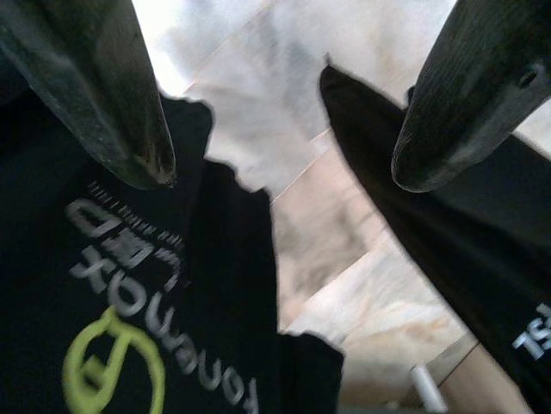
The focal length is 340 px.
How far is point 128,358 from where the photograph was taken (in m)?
0.196

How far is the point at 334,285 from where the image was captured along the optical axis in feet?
3.295

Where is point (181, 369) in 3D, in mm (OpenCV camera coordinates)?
(-62, 103, 225)

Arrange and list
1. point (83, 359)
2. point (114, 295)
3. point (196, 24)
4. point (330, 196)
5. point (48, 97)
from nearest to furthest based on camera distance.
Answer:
point (48, 97), point (83, 359), point (114, 295), point (196, 24), point (330, 196)

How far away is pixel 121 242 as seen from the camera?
0.821 ft

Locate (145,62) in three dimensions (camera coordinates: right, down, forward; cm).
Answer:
(-2.9, -3.4, 7.6)

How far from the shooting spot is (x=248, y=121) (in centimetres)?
72.8

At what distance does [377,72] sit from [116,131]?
2.389ft

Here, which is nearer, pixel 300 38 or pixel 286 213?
pixel 300 38

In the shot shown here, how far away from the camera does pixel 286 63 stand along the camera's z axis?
2.211ft

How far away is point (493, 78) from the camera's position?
0.061 metres

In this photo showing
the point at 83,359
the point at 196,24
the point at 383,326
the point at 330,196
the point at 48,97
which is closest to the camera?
the point at 48,97

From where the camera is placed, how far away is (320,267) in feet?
3.171

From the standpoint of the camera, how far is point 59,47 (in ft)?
0.182

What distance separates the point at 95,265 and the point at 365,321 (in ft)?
3.353

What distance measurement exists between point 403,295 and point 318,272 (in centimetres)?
29.8

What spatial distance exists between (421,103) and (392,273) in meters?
0.995

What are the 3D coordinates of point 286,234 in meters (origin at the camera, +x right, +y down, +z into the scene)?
(0.027, 0.054, 0.901)

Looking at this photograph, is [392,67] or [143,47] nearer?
[143,47]

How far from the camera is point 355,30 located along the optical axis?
0.653 meters

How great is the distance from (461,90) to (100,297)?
21.5 cm

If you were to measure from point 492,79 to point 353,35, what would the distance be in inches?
26.99

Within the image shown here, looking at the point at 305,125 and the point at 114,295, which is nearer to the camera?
the point at 114,295
